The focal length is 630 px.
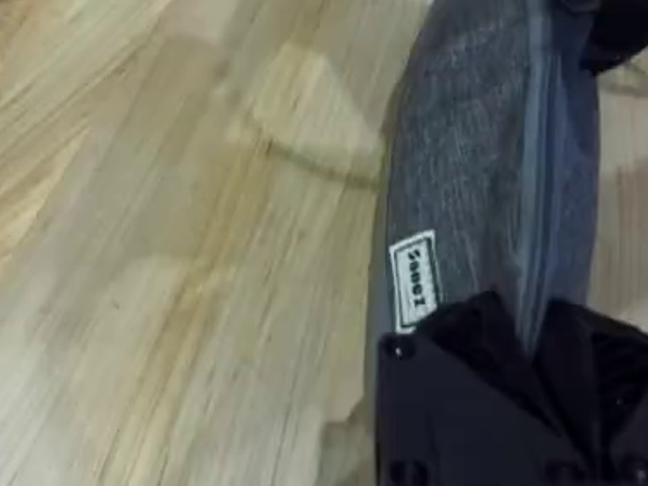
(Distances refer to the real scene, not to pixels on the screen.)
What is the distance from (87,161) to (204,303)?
91 mm

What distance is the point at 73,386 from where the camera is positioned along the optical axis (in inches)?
9.68

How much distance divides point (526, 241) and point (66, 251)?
18.9 centimetres

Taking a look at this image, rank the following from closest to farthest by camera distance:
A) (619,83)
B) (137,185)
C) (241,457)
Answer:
(241,457) < (137,185) < (619,83)

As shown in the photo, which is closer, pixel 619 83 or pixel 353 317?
pixel 353 317

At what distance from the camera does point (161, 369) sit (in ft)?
0.823

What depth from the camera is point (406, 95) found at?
27.1cm

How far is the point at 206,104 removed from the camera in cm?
31.7

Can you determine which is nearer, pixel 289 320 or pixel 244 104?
pixel 289 320

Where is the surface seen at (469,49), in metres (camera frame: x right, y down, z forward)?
(0.056, -0.074, 0.240)

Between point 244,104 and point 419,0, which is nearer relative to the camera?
point 244,104

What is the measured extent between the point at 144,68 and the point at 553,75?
0.666 ft

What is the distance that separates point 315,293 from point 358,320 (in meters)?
0.022

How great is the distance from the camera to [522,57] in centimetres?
22.6

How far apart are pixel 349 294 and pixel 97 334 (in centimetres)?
10.3

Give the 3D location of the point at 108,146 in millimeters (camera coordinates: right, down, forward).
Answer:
(-100, -45, 301)

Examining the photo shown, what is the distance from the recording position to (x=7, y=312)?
260mm

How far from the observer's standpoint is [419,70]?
266 millimetres

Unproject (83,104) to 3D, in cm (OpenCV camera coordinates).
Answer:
(-11.5, -6.6, 31.2)

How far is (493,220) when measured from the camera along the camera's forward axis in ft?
0.697

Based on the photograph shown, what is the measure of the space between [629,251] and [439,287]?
0.416 ft

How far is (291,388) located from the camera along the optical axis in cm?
24.9

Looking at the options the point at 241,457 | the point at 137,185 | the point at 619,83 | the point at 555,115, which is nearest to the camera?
the point at 555,115
